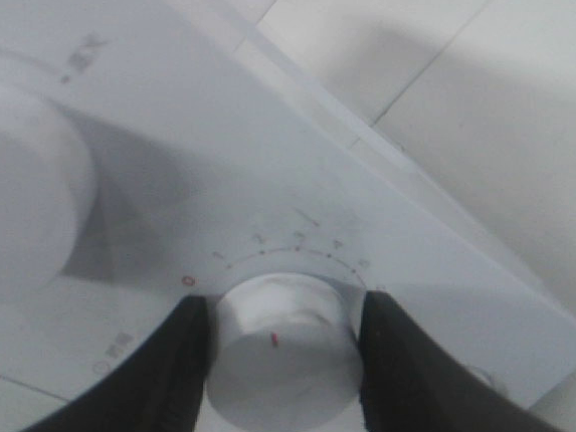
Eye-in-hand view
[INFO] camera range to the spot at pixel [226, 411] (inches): 4.5
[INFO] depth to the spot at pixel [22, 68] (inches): 3.6
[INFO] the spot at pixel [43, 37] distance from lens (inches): 3.5
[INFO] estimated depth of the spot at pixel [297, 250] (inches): 4.8
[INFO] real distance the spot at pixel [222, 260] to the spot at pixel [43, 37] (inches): 2.3
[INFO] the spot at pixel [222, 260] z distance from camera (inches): 4.7
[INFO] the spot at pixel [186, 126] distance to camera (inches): 4.0
